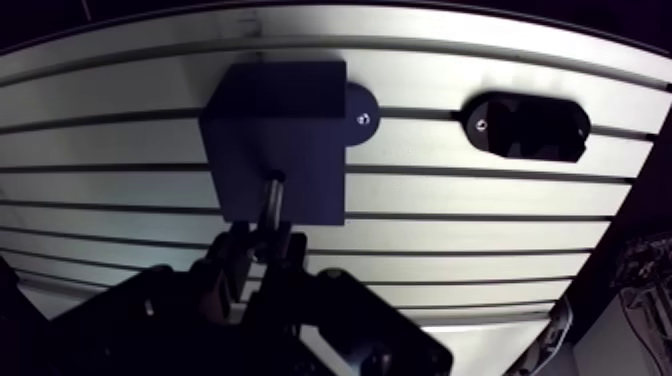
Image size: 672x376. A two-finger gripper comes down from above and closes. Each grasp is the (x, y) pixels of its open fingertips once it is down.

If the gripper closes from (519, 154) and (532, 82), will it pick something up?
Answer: Yes

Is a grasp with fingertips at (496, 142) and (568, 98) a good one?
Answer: No

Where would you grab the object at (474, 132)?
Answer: [[528, 162], [536, 73]]

